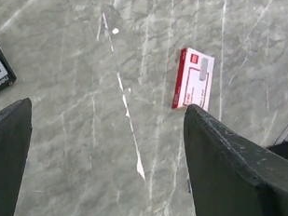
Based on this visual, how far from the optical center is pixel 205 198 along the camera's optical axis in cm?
11.6

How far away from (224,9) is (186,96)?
0.126 meters

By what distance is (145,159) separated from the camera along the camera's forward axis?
37.8cm

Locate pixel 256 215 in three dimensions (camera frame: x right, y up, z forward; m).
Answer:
(0.021, -0.020, 0.073)

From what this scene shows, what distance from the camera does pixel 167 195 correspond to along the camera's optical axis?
39.0cm

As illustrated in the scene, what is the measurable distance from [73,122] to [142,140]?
7.6 centimetres

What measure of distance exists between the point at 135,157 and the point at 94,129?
0.053 metres

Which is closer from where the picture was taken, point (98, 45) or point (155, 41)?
point (98, 45)

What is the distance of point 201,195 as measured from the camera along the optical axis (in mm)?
120

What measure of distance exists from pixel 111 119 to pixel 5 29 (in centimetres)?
13.1

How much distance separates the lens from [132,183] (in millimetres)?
371

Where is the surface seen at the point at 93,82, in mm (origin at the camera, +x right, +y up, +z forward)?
(-49, 25, 351)

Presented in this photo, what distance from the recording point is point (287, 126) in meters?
0.481

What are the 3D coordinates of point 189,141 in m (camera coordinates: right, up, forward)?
(0.017, -0.012, 0.140)

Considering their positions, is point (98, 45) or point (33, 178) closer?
point (33, 178)

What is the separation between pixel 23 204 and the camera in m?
0.318

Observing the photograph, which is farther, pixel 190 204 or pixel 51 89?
pixel 190 204

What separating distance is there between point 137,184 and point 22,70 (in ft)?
0.520

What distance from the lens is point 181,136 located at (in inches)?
15.75

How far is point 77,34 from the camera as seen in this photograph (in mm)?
344

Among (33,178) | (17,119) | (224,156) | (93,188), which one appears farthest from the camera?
(93,188)

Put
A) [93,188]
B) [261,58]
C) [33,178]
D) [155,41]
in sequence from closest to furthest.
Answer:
1. [33,178]
2. [93,188]
3. [155,41]
4. [261,58]
